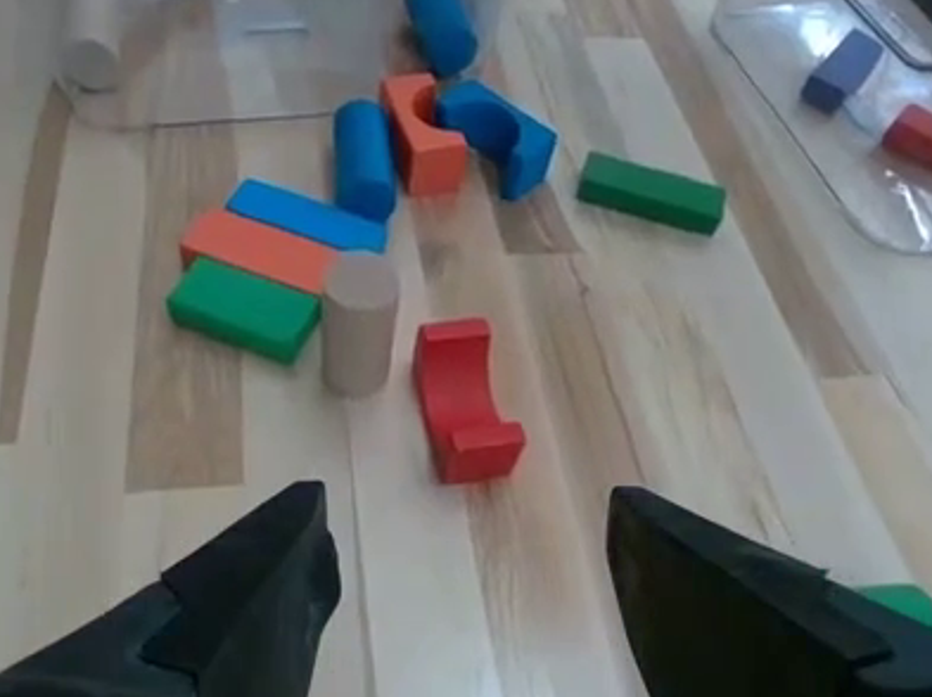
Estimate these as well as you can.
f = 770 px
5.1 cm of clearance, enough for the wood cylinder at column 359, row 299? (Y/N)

Y

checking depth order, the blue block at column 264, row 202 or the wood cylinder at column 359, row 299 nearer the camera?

The wood cylinder is closer.

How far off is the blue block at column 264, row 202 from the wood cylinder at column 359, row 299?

Estimated: 11.5 cm.

